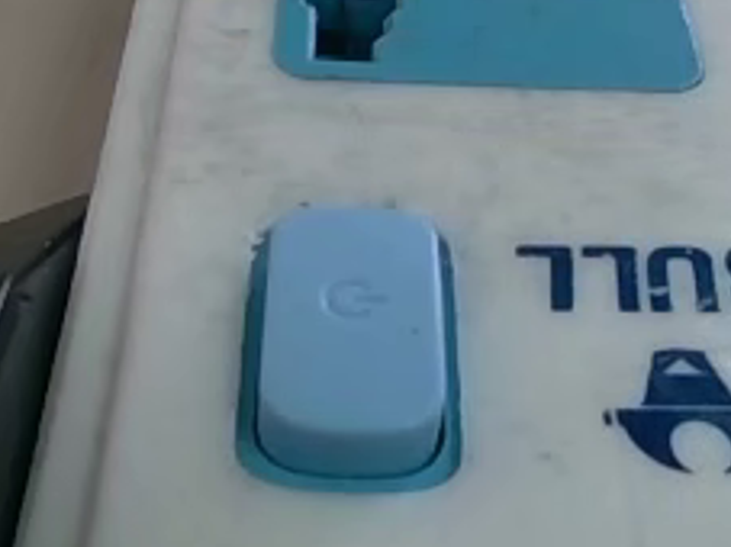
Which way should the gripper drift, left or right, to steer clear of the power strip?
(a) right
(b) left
b
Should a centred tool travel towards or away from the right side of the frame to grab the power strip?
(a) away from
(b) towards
b
